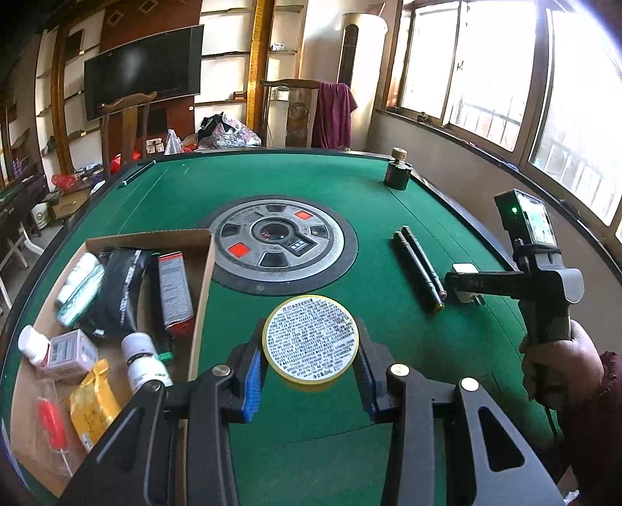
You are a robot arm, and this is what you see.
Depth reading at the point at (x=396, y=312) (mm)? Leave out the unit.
241

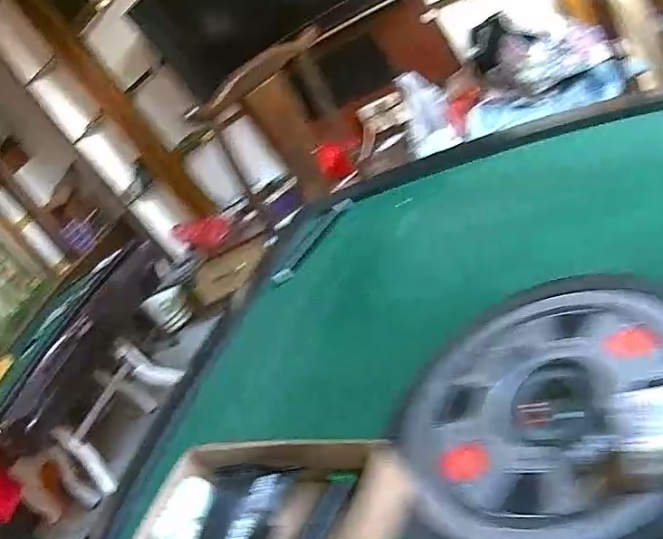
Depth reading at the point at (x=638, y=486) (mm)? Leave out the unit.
220

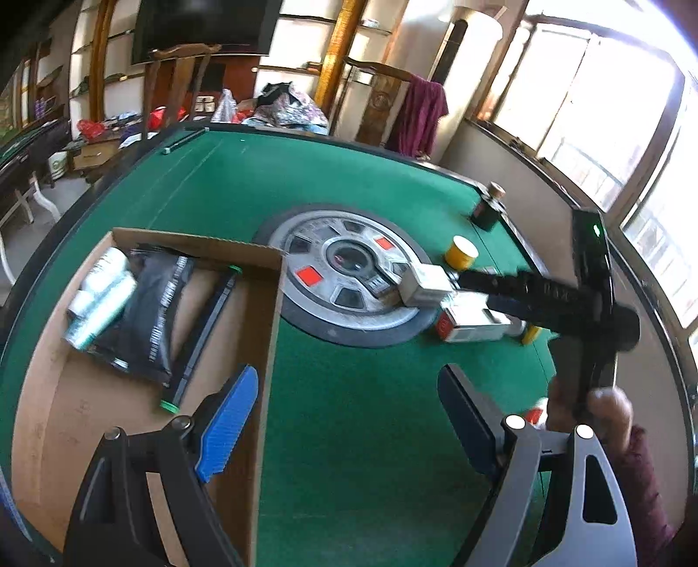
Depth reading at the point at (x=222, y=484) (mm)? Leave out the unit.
132

